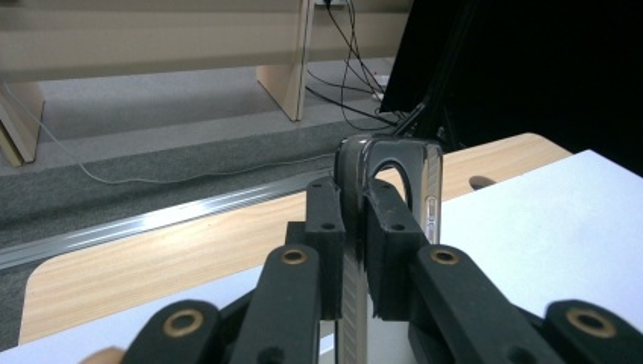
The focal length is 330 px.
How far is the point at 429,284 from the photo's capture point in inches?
2.52

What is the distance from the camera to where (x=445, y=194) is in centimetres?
46.4

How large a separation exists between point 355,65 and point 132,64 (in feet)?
3.452

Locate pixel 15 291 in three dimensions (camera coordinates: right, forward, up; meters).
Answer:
(-0.897, 0.961, -0.322)

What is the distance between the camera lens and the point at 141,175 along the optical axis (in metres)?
1.385

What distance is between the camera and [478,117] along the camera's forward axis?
4.450 ft

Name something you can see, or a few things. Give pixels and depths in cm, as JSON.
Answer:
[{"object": "grey case", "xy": [357, 228], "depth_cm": 10.3}]

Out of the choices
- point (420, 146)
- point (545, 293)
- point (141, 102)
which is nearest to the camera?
point (420, 146)

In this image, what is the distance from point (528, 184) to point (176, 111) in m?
1.751

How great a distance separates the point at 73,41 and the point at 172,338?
5.095ft

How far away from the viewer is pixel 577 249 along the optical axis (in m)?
0.385

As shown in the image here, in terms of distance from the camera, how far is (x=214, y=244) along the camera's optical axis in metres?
0.359

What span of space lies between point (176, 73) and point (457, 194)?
2154 mm

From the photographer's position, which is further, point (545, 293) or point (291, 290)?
point (545, 293)

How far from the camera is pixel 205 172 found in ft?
4.702

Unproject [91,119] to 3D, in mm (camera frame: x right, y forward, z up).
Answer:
(-1175, 1671, 325)

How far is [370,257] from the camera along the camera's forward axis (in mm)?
91

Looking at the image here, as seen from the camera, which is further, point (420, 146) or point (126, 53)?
point (126, 53)
